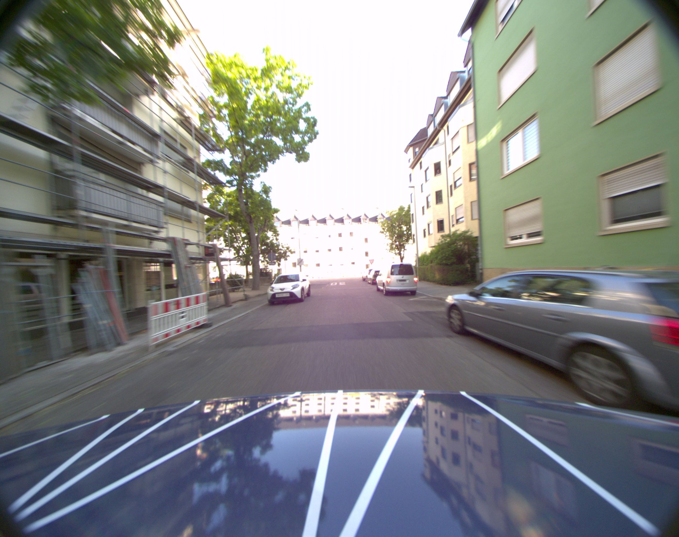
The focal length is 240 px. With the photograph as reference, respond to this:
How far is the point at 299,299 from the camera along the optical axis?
38.0 feet

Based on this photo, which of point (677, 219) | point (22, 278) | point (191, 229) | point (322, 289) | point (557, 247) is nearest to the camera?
point (22, 278)

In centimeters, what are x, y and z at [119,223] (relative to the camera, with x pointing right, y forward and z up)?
(-848, 913, 183)

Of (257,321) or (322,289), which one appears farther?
(322,289)

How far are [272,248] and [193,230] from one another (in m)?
12.1

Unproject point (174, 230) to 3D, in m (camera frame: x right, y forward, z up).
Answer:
(-7.99, 11.45, 1.94)

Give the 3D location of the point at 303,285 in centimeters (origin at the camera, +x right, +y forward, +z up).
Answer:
(-201, 1289, -75)

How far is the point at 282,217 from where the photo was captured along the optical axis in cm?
5334

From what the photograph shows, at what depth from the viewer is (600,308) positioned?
2.59 m

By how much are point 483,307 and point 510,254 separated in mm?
7204

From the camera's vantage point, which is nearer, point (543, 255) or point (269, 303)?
point (543, 255)

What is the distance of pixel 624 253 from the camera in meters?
5.92

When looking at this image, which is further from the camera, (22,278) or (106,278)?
(106,278)

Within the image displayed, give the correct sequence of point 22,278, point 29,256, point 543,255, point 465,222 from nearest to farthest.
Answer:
point 22,278
point 29,256
point 543,255
point 465,222

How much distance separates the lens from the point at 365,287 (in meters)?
20.2

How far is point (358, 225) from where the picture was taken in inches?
2065

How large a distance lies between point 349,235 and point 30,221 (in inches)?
1938

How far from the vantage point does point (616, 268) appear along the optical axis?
6114mm

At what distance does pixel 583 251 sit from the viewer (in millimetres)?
6927

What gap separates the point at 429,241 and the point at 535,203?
1569cm

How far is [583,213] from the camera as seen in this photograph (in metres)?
6.82

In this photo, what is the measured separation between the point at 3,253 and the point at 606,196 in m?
14.3

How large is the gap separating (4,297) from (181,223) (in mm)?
8374
